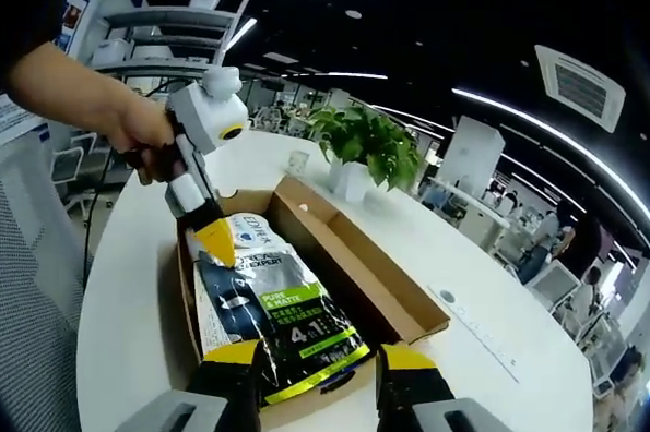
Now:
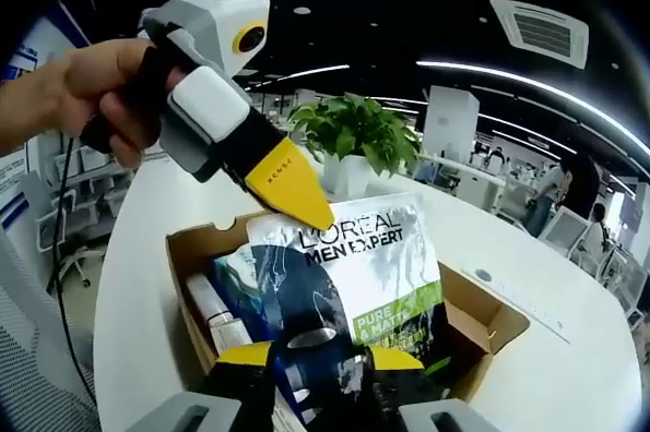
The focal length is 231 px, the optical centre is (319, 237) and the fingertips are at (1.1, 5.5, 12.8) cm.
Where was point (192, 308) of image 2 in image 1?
[184, 252]
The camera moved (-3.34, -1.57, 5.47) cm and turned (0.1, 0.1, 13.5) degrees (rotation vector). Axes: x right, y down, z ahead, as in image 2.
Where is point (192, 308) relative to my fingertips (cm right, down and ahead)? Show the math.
In image 1: (184, 252)
Lens distortion: too large to triangulate
Depth ≈ 22.0 cm
Right of the camera ≈ -14.1 cm
Down from the camera ≈ 7.8 cm
Offset = (right, down, depth) - fingertips = (-14.1, 7.8, 22.0) - (1.1, 5.5, 12.8) = (-15.2, 2.3, 9.2) cm
Between the fingers? no
